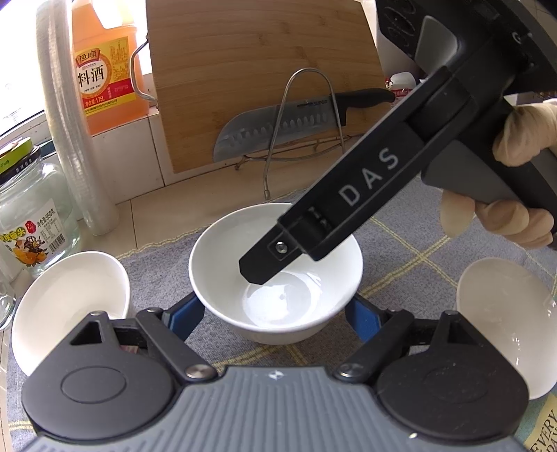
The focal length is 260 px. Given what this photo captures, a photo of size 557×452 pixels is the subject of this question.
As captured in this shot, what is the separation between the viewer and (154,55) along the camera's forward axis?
0.209 meters

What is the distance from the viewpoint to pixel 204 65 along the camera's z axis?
0.774 feet

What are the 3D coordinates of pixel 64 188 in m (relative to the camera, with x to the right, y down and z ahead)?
(-0.240, -0.050, 0.219)

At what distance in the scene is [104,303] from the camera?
0.553ft

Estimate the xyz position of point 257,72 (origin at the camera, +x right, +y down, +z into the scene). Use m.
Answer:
(-0.022, -0.189, 0.263)

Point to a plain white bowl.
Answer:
(501, 323)

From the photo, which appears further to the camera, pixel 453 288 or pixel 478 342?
pixel 453 288

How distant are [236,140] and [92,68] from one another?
0.713ft

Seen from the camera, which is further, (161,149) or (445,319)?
(161,149)

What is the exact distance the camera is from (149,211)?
0.301m

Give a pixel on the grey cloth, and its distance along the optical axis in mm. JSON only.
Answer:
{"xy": [400, 250], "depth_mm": 229}

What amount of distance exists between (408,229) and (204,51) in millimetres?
300

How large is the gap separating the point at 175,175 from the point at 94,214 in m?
0.134

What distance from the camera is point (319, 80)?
0.970ft

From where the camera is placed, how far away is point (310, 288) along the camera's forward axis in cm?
17.3

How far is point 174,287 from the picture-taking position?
20.0cm

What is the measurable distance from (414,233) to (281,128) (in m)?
0.191

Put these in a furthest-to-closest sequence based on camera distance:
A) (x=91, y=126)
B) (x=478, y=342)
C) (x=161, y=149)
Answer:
(x=161, y=149) → (x=91, y=126) → (x=478, y=342)

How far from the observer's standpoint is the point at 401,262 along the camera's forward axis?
0.217m
